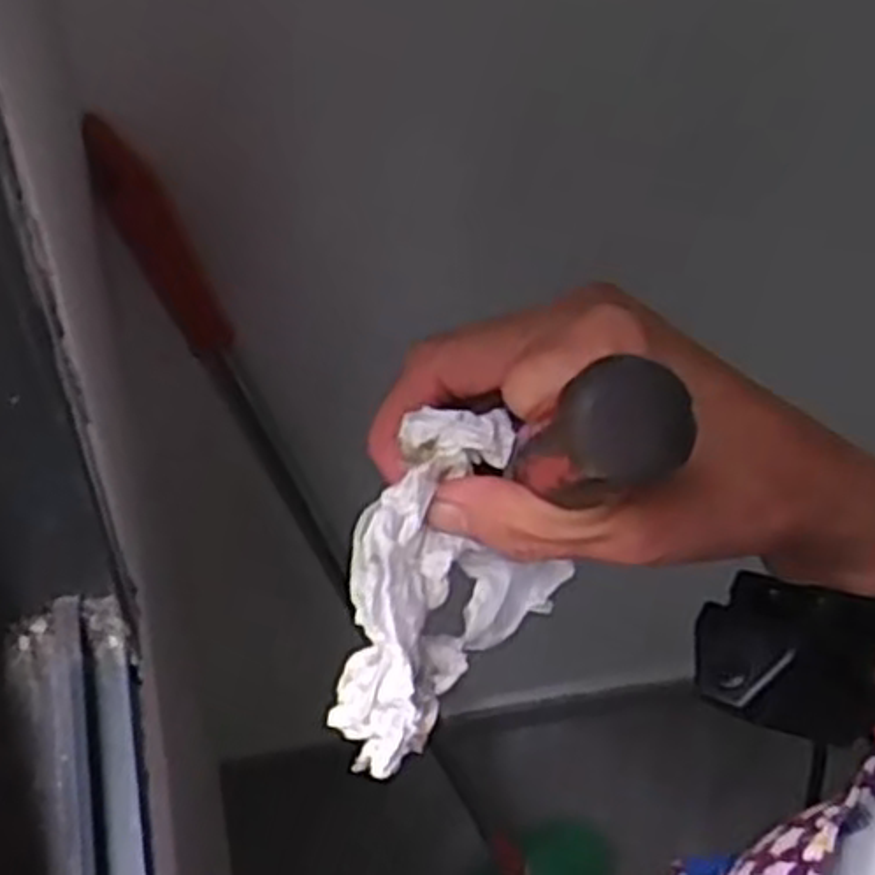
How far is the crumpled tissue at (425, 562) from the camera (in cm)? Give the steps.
Edges: (511, 419), (352, 771)
Physical size ≈ 10.5 cm
Apparent size = √((511 - 352)² + (771 - 419)²) = 386 px
Focal length ≈ 1090 px
Depth = focal length × physical size / apparent size = 1090 × 10.5 / 386 = 29.7 cm
